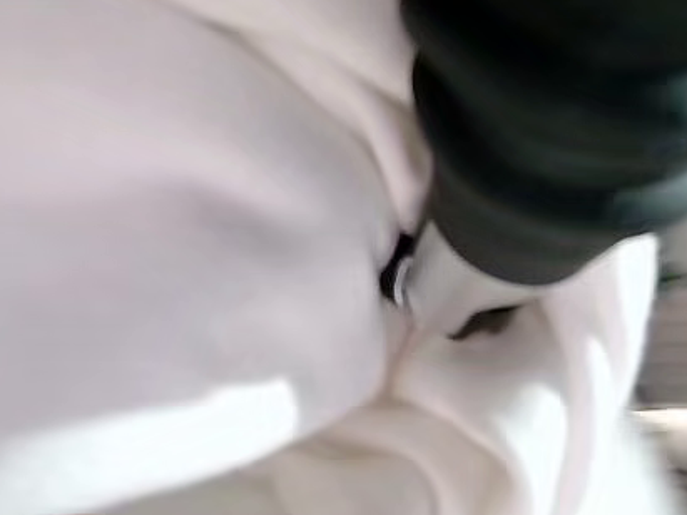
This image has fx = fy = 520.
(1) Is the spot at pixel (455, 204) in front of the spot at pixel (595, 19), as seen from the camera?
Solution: No.
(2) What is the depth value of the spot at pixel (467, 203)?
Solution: The depth is 3.9 inches.
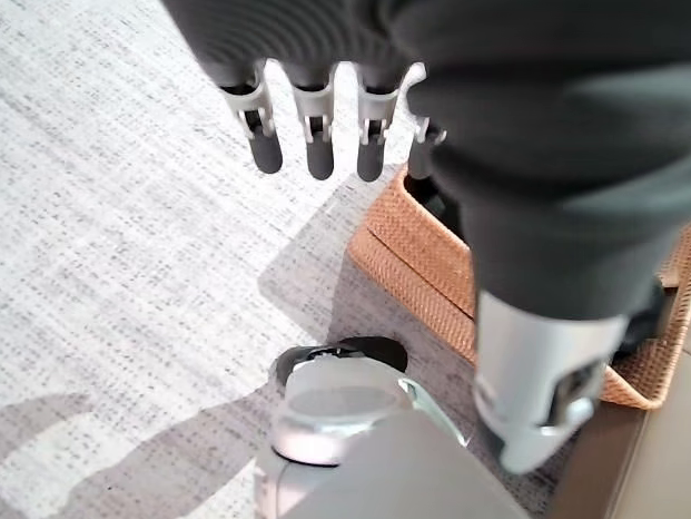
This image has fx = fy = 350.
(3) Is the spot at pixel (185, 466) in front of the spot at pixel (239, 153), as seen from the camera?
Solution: Yes.
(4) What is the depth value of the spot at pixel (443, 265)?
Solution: The depth is 16.4 inches.
